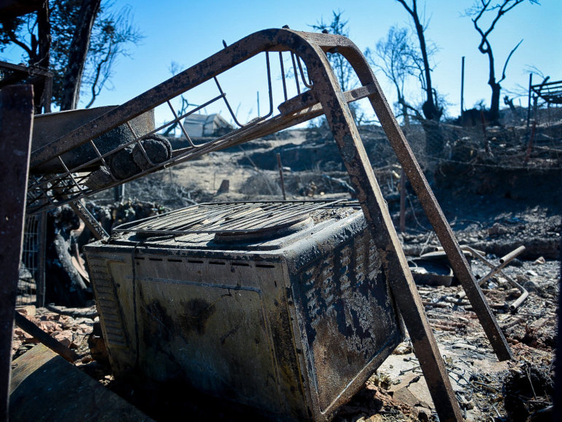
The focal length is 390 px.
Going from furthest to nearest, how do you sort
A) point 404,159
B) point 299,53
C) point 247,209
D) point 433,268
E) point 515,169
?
point 515,169
point 433,268
point 247,209
point 404,159
point 299,53

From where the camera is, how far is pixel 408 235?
9.06m

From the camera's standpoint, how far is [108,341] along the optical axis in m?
3.08

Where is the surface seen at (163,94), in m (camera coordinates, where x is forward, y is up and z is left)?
(2.11, 0.63, 0.64)

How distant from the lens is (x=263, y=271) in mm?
2116

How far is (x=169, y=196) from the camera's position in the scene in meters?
13.7

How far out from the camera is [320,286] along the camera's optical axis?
230cm

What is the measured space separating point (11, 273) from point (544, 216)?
10.9 meters

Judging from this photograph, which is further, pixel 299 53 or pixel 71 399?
pixel 71 399

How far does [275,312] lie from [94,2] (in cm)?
736

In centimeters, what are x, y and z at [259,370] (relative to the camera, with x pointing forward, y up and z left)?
(232, -95, 13)

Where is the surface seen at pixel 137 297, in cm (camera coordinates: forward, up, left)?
(280, -62, 104)

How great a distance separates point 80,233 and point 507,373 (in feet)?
23.3

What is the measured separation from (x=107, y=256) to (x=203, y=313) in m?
0.96

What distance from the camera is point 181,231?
2802 mm

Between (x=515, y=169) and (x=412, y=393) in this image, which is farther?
(x=515, y=169)

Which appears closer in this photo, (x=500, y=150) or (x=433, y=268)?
(x=433, y=268)

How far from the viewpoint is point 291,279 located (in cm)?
206

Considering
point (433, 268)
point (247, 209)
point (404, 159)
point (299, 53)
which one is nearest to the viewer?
point (299, 53)

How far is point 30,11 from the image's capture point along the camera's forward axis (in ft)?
7.22

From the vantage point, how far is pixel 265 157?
2359 cm

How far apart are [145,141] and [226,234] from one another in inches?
40.9

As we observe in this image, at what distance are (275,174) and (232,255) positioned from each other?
1524 cm
